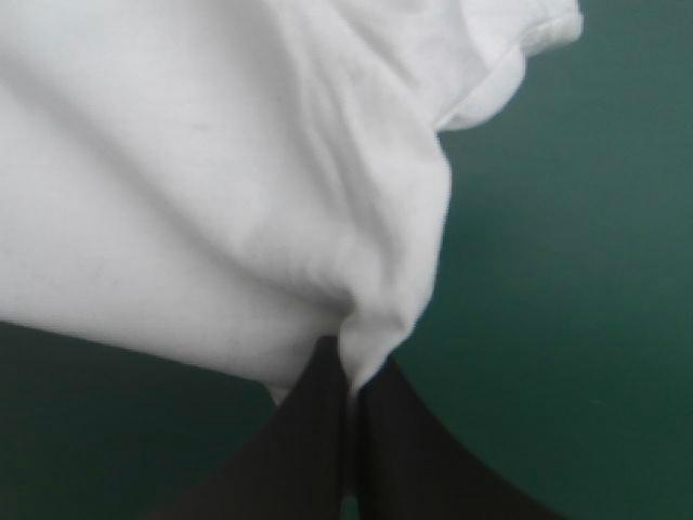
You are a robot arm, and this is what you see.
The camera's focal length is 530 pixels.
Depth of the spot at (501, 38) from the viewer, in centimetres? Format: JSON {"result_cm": 14.5}
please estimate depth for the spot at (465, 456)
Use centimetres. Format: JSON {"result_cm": 7.5}
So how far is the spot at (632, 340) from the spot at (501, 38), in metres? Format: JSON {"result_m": 0.101}
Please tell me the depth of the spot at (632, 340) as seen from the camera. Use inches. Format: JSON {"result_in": 6.6}
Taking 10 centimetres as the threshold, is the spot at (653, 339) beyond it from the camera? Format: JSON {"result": true}
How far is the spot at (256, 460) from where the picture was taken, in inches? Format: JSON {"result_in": 2.8}
